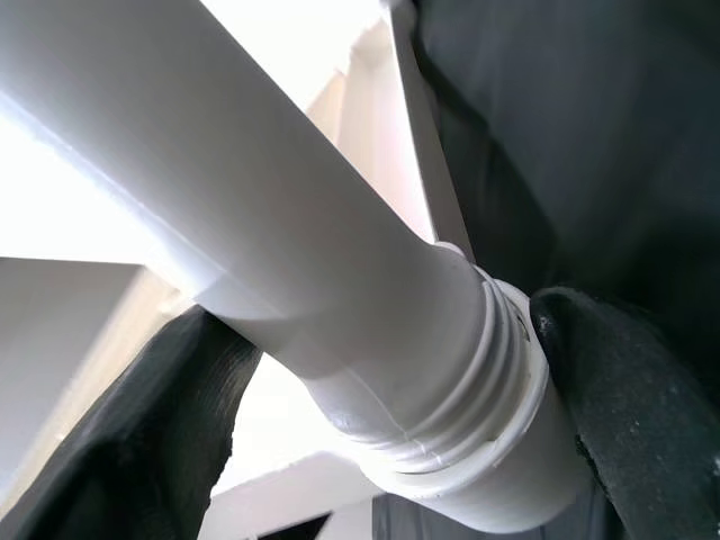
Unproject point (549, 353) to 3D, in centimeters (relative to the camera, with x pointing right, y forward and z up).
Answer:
(3.5, 8.4, -1.7)

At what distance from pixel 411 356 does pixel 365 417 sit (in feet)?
0.05

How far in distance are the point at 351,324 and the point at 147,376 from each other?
3.0 cm

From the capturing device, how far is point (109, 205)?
6.2cm

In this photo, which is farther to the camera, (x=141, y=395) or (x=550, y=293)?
(x=550, y=293)

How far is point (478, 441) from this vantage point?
0.256ft

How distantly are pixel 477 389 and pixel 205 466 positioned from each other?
4.6 cm

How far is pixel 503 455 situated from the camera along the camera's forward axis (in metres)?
0.08

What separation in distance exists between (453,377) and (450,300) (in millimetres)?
13

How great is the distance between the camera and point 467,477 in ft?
0.25

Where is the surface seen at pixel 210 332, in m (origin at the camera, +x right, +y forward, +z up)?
(-0.023, 0.071, -0.011)

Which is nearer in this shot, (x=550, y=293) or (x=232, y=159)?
(x=232, y=159)

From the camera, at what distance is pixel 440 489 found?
0.08 m

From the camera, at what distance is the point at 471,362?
2.97 inches

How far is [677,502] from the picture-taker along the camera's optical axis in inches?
2.40

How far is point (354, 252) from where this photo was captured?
6.7cm

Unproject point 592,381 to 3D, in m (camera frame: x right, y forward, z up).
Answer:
(0.039, 0.075, -0.020)

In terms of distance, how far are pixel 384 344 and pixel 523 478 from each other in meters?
0.04

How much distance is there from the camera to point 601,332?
0.07 meters

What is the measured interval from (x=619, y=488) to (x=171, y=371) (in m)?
0.07
